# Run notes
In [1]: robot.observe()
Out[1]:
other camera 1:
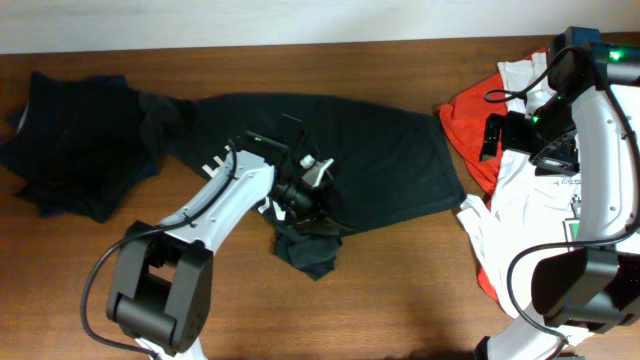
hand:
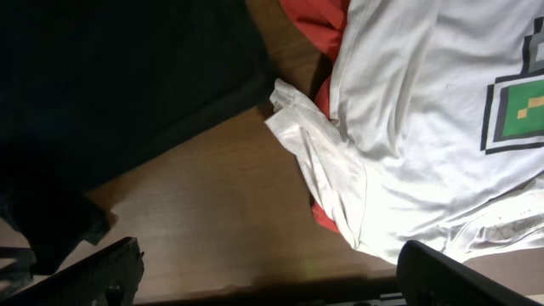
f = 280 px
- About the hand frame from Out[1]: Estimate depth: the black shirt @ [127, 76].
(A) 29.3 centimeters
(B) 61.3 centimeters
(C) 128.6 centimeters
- A
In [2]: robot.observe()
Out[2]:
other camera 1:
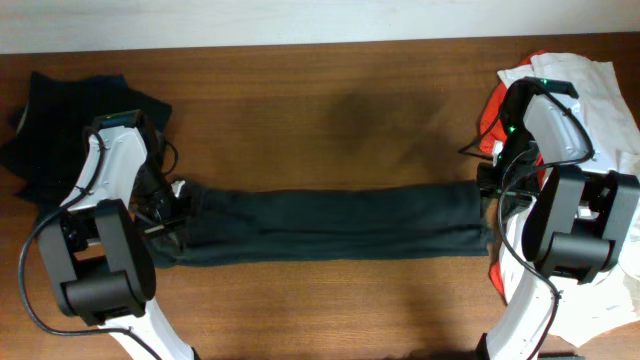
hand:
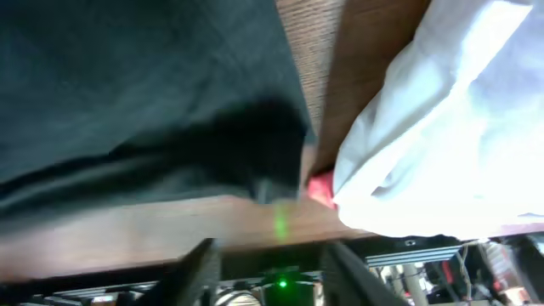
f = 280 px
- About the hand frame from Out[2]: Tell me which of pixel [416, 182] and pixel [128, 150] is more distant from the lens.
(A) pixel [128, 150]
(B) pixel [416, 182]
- A
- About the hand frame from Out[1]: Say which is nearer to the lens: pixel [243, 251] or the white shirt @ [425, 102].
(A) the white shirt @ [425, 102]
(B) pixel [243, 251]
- A
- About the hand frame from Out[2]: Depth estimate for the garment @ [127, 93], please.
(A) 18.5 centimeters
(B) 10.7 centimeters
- B
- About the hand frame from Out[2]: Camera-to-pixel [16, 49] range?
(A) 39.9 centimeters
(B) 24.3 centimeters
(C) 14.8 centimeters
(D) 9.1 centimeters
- D
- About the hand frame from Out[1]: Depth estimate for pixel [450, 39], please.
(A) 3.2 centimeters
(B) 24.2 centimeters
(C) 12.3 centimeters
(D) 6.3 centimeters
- B
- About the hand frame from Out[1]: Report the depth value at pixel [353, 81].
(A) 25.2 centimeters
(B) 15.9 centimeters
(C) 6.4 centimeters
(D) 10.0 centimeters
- A
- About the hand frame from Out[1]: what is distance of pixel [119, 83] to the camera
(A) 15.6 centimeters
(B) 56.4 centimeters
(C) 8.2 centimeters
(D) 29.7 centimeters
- D
